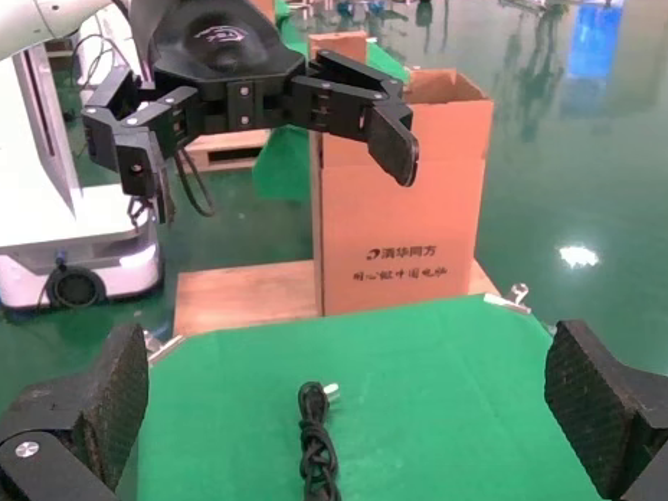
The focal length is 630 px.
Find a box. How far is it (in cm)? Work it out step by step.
Location: (393, 231)
Endpoints: (312, 194), (481, 190)
Size in pixels = sqrt((481 - 312)^2 + (194 - 190)^2) = 169 px
True size: about 41.5 cm
Depth = focal length * true size / size in pixels = 630 * 41.5 / 169 = 154.7 cm
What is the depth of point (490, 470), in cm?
73.1
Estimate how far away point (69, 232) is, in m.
2.098
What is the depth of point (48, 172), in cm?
209.3
